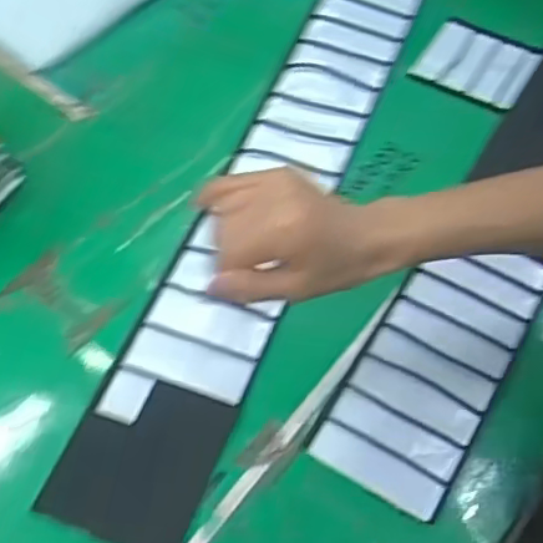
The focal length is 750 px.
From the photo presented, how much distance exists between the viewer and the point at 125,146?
2.240 ft

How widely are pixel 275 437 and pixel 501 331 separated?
0.605ft

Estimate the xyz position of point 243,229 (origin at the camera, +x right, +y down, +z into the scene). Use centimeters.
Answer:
(-1.5, -2.3, 40.7)

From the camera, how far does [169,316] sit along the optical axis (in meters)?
0.562

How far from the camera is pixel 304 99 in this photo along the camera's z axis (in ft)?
2.260

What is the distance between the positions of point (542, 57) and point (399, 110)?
0.154m

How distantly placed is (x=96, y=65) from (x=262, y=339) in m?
0.341

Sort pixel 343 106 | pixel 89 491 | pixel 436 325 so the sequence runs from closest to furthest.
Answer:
1. pixel 89 491
2. pixel 436 325
3. pixel 343 106

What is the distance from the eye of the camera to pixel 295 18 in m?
0.767

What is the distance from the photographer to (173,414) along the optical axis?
52.0cm

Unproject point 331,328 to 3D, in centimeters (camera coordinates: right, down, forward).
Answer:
(4.8, 4.5, 59.3)

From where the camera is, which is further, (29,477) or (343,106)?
(343,106)

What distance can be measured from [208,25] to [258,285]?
1.397 ft

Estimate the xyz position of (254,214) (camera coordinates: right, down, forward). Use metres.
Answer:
(-0.009, -0.031, 0.410)

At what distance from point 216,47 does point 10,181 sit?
253mm

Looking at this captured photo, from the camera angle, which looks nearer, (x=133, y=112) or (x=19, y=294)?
(x=19, y=294)

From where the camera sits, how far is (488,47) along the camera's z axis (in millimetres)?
724

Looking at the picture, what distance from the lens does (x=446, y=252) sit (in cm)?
44.3

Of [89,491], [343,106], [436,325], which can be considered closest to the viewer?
[89,491]

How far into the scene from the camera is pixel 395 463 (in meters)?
0.502

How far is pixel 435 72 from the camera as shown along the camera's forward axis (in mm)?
707

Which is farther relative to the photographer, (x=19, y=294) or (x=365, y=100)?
(x=365, y=100)

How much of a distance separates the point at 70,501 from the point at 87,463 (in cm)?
2.6
